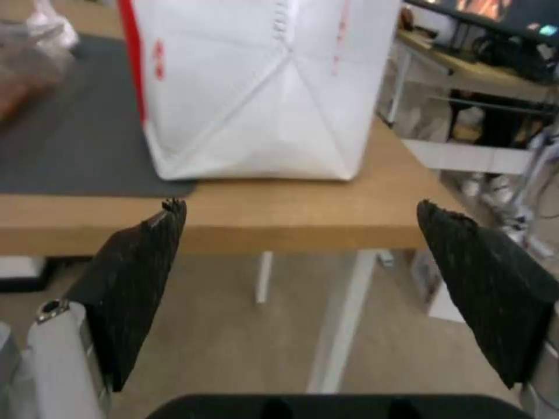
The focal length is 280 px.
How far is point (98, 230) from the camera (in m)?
0.235
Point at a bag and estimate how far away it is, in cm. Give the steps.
Pixel: (257, 87)
Endpoints: (137, 90), (378, 90)
Size in pixels = 378 - 137 = 241 px
Actual size ≈ 23.6 cm
Depth = focal length · actual size / size in pixels = 280 · 23.6 / 241 = 27.4 cm
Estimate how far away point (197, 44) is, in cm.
23.2
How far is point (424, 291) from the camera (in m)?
1.370
